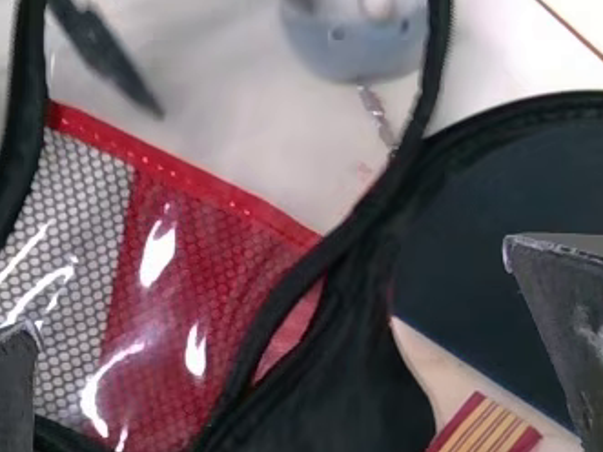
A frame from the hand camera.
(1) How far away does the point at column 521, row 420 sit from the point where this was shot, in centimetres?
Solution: 25.8 centimetres, roughly.
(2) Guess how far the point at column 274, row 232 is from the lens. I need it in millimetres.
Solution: Estimated at 297 millimetres.
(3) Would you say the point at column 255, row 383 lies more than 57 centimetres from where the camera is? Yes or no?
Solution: no
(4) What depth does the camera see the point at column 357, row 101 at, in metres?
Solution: Close to 0.356 metres.
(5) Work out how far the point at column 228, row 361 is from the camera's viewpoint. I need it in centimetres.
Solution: About 27.0 centimetres from the camera.
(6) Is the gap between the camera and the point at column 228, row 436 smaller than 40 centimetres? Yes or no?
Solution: yes
